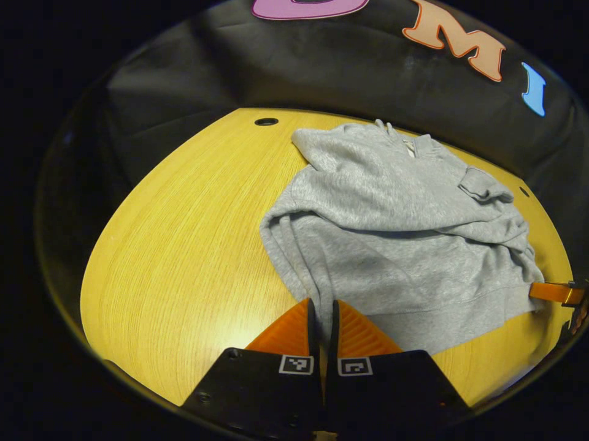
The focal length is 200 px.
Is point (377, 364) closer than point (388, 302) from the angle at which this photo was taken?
Yes

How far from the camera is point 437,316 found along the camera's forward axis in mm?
114

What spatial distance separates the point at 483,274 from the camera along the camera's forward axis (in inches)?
5.20

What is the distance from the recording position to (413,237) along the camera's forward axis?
6.73 inches

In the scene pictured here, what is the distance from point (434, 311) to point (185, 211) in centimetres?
28.5

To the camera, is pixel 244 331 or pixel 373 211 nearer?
pixel 244 331

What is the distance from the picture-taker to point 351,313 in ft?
0.367

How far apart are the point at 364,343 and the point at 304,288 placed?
0.073 m

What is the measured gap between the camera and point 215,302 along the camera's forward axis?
0.468ft

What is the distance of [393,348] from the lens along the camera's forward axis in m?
0.069

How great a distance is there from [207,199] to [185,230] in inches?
2.10

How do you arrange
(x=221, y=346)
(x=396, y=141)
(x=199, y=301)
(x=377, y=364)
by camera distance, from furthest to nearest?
(x=396, y=141) > (x=199, y=301) > (x=221, y=346) > (x=377, y=364)

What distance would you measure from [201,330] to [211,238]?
10.1 cm

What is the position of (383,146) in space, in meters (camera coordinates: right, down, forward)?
(0.156, -0.157, 0.307)

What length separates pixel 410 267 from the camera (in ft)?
0.495

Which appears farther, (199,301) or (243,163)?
(243,163)

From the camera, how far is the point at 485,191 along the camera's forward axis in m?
0.201

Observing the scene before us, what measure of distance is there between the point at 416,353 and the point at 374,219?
5.33 inches

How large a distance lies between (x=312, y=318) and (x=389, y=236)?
0.118 metres

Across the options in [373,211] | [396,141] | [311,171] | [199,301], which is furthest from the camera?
[396,141]

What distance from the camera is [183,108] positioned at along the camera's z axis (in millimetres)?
397

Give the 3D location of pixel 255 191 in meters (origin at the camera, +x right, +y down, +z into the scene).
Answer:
(-0.048, -0.040, 0.233)

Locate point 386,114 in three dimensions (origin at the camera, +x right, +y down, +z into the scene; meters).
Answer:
(0.221, -0.312, 0.392)
